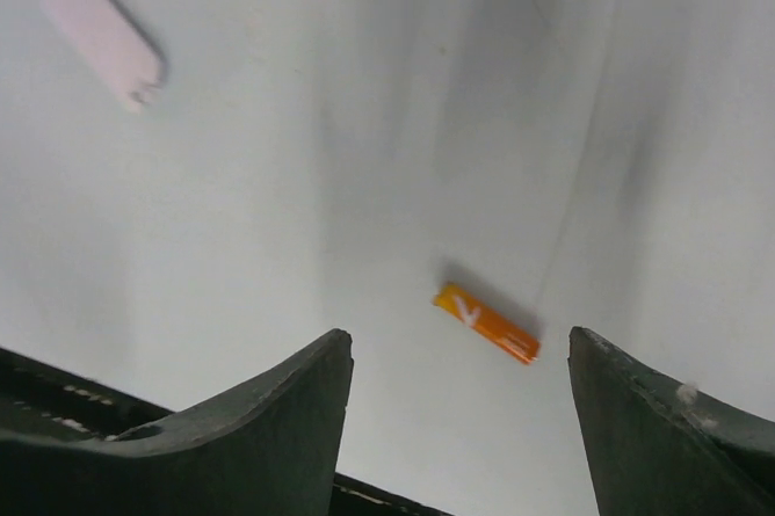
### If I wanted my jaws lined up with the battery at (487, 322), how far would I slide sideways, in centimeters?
Right: 1.1 cm.

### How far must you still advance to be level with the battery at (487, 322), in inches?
1.0 in.

